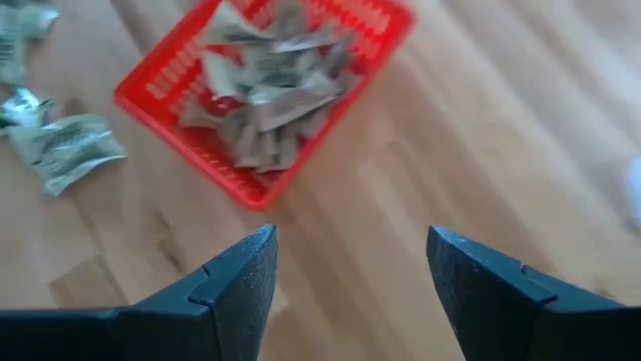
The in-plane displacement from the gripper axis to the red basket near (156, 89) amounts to 11.9 centimetres left and 3.8 centimetres up.
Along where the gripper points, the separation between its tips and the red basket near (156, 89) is 11.7 centimetres.
